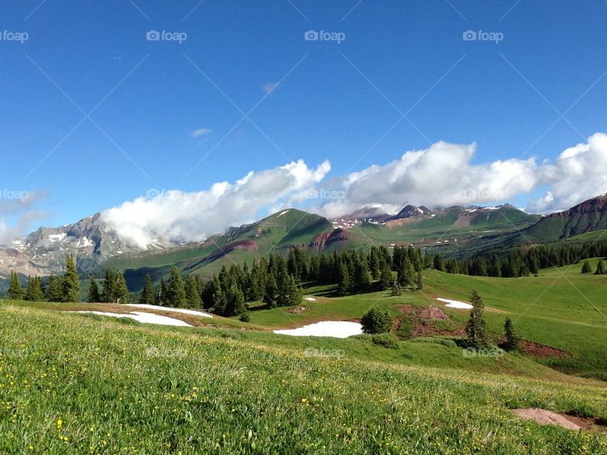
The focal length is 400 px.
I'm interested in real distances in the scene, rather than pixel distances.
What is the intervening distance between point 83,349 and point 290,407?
5.32 metres

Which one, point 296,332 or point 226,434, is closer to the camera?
point 226,434

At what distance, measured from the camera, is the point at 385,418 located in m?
8.30

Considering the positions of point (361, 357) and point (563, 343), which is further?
point (563, 343)

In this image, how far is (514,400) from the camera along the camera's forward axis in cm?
1255

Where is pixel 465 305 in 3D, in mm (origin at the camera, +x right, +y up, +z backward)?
(32391, -15926, -77706)

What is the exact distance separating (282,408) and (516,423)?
599cm

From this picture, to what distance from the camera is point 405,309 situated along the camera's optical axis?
227 feet

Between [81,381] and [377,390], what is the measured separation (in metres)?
7.29

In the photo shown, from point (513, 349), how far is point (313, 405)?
50.3 m

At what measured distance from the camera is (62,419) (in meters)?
5.80

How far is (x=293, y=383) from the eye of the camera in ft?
32.1

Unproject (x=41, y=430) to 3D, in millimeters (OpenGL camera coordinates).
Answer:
(-3538, -2769, -5281)

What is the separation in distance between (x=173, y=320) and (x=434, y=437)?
42.6m

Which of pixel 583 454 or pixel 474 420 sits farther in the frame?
pixel 474 420

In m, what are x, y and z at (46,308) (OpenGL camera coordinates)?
(-27.02, -8.66, -41.62)

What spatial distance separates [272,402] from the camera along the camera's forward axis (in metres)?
8.04

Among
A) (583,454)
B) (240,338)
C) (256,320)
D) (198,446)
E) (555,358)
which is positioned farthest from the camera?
(256,320)

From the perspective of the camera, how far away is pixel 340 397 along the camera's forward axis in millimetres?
9249

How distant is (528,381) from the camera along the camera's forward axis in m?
27.6

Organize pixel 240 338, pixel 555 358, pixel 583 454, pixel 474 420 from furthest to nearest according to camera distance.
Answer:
pixel 555 358 → pixel 240 338 → pixel 474 420 → pixel 583 454

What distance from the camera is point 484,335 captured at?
4772 cm

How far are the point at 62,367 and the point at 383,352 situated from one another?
1304 inches
